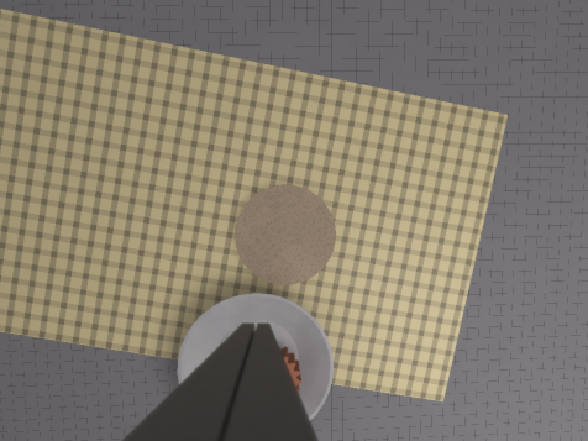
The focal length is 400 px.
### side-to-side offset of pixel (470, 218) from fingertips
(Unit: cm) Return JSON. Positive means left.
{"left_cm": -19.0}

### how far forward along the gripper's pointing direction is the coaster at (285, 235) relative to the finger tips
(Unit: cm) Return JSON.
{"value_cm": 26.2}

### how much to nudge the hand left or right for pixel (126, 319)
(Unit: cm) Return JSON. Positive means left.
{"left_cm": 15.0}

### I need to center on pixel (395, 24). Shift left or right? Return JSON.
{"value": "right"}

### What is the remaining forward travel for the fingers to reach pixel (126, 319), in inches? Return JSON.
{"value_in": 10.2}

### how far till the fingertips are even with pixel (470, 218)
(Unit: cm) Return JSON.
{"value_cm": 27.3}

